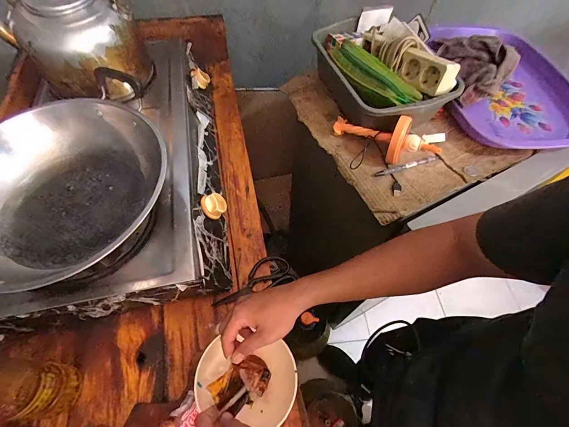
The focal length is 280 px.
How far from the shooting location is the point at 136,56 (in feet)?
2.043

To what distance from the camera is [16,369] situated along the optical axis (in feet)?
1.231

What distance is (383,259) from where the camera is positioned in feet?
1.292

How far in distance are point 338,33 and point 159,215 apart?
0.532 metres

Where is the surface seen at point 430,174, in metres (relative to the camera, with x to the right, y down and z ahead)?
(0.277, -0.075, 0.541)

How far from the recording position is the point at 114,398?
0.464m

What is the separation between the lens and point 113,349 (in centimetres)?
49.6

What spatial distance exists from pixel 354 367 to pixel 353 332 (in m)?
0.195

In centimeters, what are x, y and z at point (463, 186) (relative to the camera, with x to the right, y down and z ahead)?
(33.5, -5.1, 53.1)

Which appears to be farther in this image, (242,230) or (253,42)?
(253,42)

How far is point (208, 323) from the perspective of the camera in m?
0.520

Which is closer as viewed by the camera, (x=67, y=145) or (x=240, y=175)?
(x=67, y=145)

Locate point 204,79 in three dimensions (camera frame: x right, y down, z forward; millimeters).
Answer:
(-202, -340, 723)

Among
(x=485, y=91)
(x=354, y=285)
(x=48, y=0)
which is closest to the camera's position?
(x=354, y=285)

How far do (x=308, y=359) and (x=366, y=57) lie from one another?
1.167 m

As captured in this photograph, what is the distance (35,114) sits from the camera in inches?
16.47

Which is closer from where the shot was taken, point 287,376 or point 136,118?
point 287,376

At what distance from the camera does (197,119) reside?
0.665 m

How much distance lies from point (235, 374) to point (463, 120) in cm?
62.4

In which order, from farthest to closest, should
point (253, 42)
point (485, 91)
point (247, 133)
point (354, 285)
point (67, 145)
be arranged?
point (247, 133), point (253, 42), point (485, 91), point (67, 145), point (354, 285)

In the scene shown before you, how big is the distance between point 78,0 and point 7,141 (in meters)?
0.310

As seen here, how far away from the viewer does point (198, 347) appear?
50.1cm

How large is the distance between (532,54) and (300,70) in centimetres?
85.2
